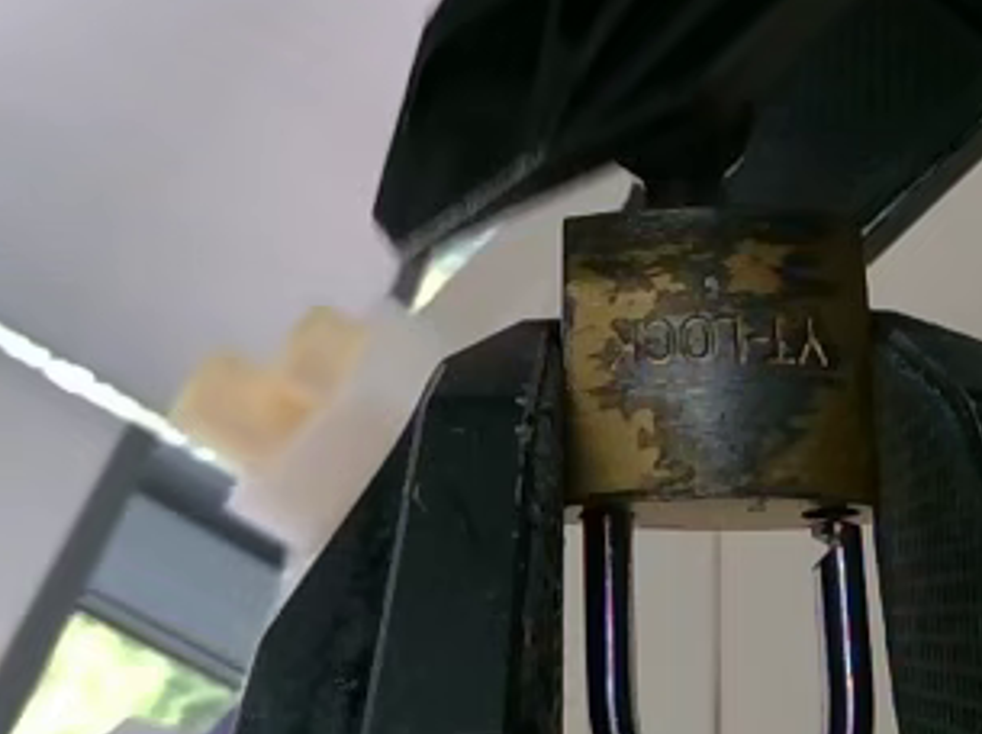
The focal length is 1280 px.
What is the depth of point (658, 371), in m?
0.094
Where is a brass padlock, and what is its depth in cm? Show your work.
Position in the image: (713, 326)
Endpoints: (587, 539), (861, 539)
Apparent size = 861 - 587 = 274 px
Real size ≈ 2.0 cm
Depth = focal length × real size / apparent size = 1280 × 2.0 / 274 = 9.3 cm
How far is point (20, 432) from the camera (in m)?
0.876
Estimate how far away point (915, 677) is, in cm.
8.4
